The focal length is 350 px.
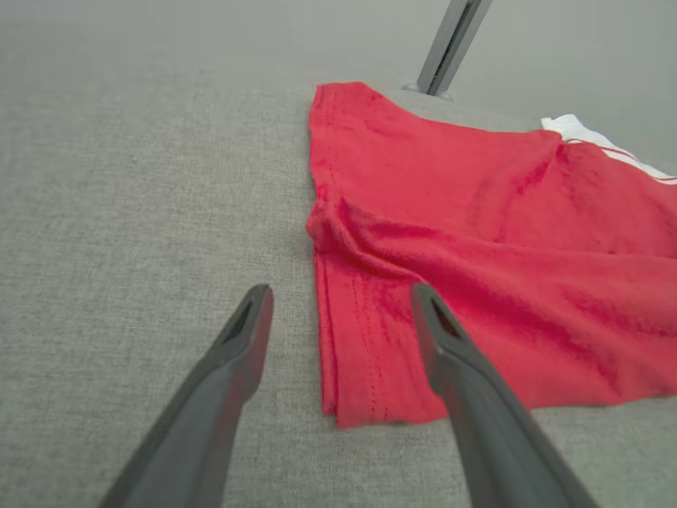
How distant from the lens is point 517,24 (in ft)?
1.87

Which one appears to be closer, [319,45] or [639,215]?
[639,215]

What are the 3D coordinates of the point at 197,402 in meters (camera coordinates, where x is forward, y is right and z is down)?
(0.067, -0.027, 0.029)

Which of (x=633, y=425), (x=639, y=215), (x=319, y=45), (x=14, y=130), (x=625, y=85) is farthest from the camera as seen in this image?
(x=625, y=85)

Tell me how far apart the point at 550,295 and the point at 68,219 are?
0.746 feet

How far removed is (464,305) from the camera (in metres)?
0.16

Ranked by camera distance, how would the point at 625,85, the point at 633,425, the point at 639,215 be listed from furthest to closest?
1. the point at 625,85
2. the point at 639,215
3. the point at 633,425

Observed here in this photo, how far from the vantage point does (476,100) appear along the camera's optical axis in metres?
0.67

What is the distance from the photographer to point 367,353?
0.13 metres

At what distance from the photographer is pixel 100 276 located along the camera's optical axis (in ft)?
0.45

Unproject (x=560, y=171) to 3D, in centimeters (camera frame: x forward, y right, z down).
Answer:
(25.3, 16.8, -6.2)

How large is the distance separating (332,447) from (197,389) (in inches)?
2.70

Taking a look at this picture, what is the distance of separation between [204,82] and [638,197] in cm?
33.6

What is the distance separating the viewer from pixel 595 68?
0.63 metres

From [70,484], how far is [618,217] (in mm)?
320

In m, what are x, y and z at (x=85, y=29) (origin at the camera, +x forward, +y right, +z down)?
(0.267, -0.193, -0.172)

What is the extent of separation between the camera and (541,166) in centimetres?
24.2

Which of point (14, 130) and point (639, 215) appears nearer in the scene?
point (14, 130)

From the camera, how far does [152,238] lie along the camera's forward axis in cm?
15.1

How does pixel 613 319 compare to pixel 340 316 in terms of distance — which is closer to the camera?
pixel 340 316

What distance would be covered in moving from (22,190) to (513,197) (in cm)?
26.6

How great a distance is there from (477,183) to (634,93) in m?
0.72

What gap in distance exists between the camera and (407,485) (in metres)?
0.12
